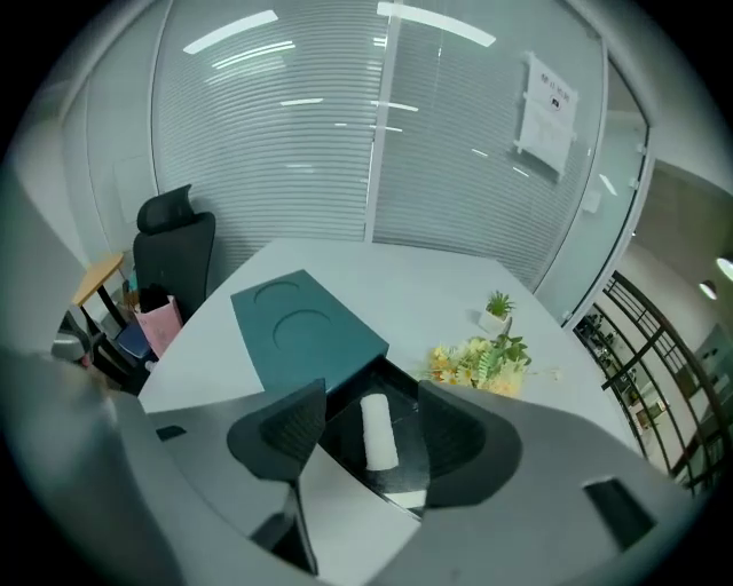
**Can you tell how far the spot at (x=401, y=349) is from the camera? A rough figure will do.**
It's 12 inches away.

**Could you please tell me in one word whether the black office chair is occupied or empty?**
Empty

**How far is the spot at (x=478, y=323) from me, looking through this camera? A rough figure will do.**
Close to 15 inches.

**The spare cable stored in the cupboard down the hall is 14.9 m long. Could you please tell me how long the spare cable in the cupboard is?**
The spare cable is 14.9 m long.

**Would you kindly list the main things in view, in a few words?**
Table, office chair, flowers, small potted plant, teal panel, white roll, glass walls, railing

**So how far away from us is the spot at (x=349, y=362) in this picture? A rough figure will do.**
Looks like 8 inches.

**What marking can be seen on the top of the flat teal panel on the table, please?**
Curved, circular outlines

